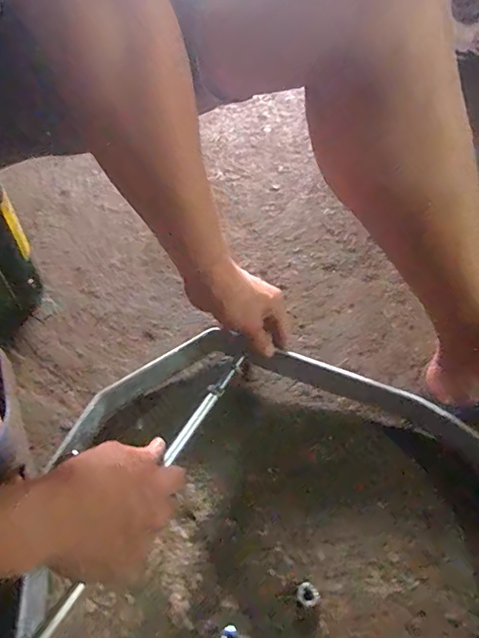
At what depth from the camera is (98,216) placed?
0.75 meters

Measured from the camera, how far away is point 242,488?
1.603 feet

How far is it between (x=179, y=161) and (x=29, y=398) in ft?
1.17

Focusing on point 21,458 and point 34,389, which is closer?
point 21,458

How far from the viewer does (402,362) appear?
59.7 cm

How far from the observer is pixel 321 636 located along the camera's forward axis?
407mm

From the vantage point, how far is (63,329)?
24.09 inches

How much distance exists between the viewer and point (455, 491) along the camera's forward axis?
481mm

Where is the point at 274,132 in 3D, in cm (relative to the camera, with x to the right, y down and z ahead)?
(7.4, -39.2, 93.3)

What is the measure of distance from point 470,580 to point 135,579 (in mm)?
328

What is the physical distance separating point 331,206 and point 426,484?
19.01 inches

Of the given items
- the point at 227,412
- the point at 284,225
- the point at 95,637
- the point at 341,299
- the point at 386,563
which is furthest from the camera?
the point at 284,225

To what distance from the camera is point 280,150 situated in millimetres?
899

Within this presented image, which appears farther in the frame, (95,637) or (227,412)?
(227,412)

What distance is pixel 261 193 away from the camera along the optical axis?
80.4cm

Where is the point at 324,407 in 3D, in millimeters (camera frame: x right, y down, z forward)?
(106, 111, 555)

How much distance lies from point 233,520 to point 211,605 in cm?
7.8

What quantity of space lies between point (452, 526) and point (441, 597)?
0.07m

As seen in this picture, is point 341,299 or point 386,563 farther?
point 341,299

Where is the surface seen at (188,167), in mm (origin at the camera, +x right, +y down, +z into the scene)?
(-42, -125, 365)

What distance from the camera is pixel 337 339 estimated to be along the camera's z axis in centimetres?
61.7

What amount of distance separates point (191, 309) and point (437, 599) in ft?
1.43

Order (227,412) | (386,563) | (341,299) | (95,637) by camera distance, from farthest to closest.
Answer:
1. (341,299)
2. (227,412)
3. (386,563)
4. (95,637)
